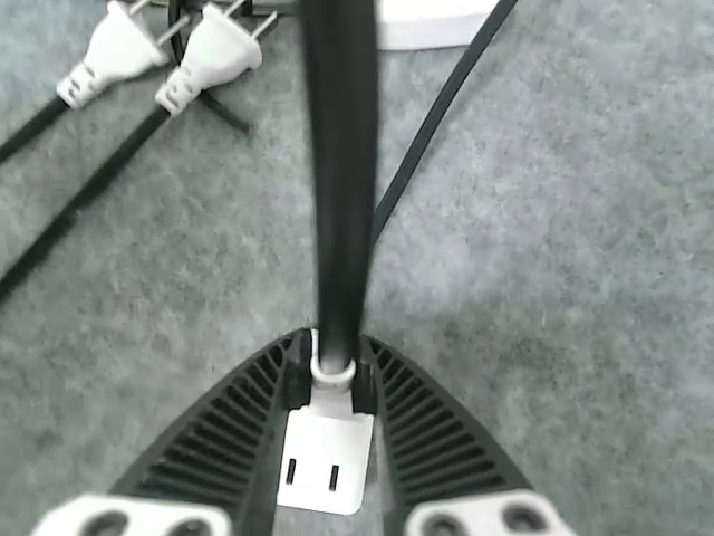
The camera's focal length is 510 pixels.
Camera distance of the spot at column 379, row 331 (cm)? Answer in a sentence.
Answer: That's 17.0 centimeters.
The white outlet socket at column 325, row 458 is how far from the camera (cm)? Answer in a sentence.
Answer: It's 15.1 centimeters away.
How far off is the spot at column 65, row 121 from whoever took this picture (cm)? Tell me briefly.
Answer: Looks like 19.0 centimeters.
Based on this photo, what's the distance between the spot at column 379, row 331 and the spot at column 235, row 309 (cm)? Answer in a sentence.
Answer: My estimate is 4.9 centimeters.
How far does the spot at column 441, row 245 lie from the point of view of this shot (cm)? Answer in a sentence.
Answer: The camera is 17.6 centimeters from the spot at column 441, row 245.
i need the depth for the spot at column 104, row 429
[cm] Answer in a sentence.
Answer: It's roughly 16.5 centimeters from the lens.
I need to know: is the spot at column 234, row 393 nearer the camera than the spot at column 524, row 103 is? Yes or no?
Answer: yes
